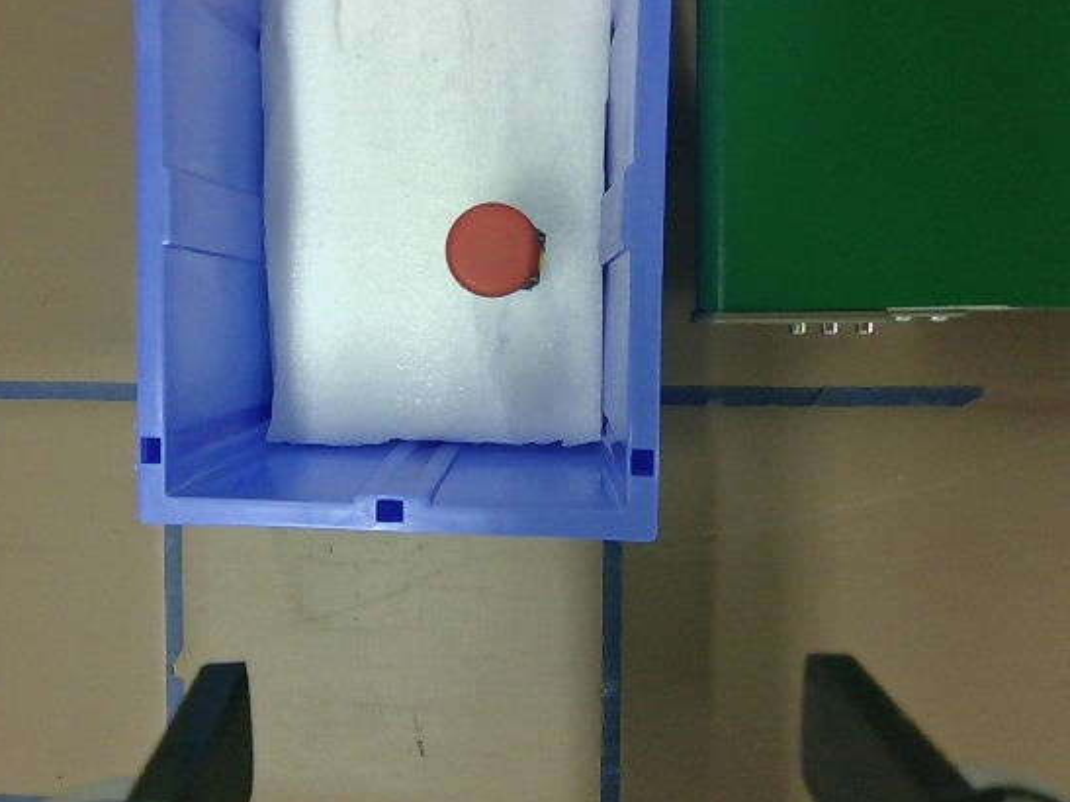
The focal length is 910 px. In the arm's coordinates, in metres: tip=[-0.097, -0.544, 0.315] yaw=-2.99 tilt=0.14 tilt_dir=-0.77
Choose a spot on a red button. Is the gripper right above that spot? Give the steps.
Red button: pixel (493, 247)
Spot straight below the gripper: (527, 506)
Error right in the image ≈ -0.012 m
Error up in the image ≈ 0.101 m
Image right, in the arm's axes = (cos(yaw), sin(yaw)) = (cos(-2.99), sin(-2.99)) = (-0.989, -0.151)
Image up, in the arm's axes = (-sin(yaw), cos(yaw)) = (0.151, -0.989)
Move = error right * image right + error up * image up = -0.012 * (-0.989, -0.151) + 0.101 * (0.151, -0.989) = (0.027, -0.098) m
Goal = tip + move = (-0.097, -0.544) + (0.027, -0.098) = (-0.070, -0.642) m
Length of the move = sqrt(0.027^2 + (-0.098)^2) = 0.102 m
Lined up (within 0.02 m)? 0.102 >= 0.02, so no
